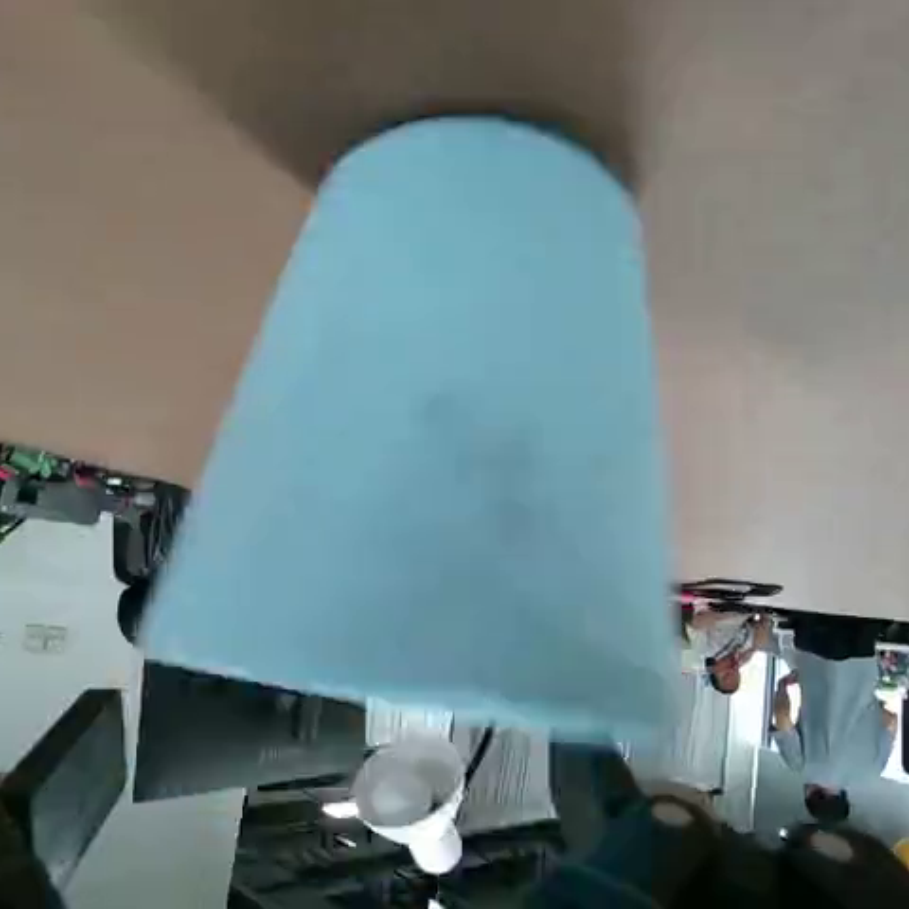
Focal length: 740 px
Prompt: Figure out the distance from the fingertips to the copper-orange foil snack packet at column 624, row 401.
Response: I can't answer that: there isn't a copper-orange foil snack packet in the photo.

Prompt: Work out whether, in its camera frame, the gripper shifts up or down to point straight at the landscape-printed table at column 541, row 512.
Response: I can't find the landscape-printed table in this picture.

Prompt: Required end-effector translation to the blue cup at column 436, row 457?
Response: Right by 0.015 m / up by 0.060 m / back by 0.066 m

